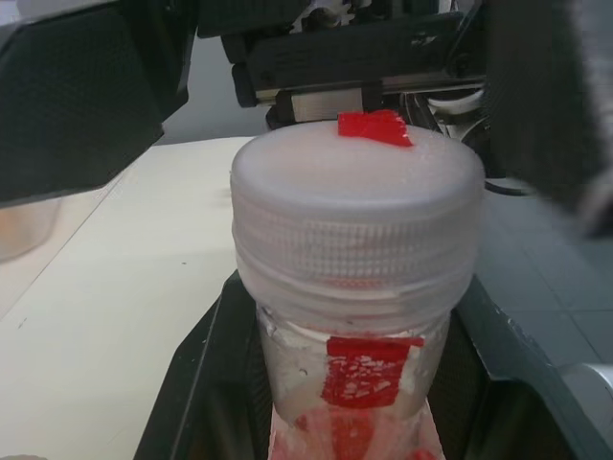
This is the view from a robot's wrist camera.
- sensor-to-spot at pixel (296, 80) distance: 0.10 m
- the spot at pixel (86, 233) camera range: 0.46 m
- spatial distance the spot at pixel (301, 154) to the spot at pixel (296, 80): 0.05 m
